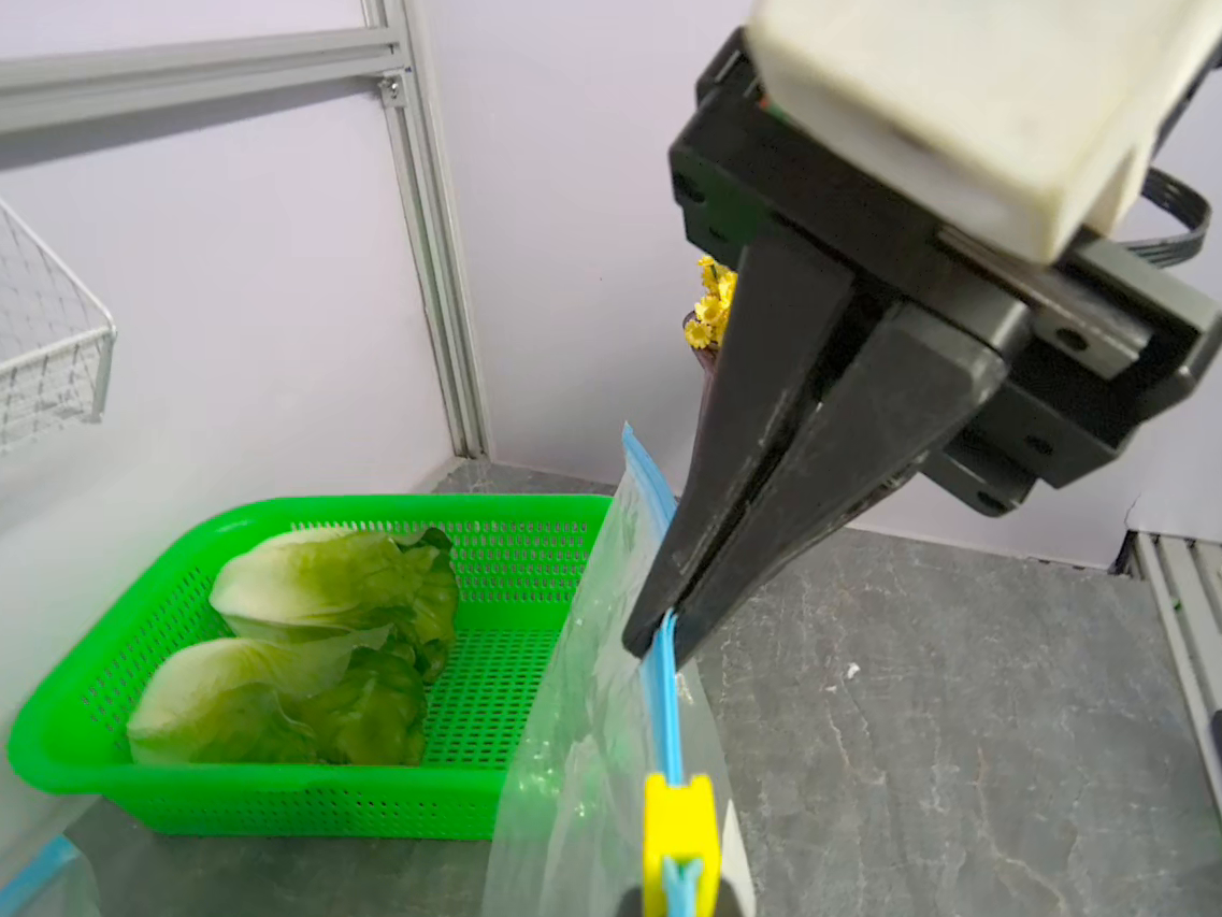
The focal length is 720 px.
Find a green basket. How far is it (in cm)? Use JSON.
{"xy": [313, 801], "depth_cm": 41.4}
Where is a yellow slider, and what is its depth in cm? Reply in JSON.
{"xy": [676, 828], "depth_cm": 8.2}
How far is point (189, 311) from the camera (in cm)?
55.0
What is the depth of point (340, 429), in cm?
71.5
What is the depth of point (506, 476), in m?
0.848
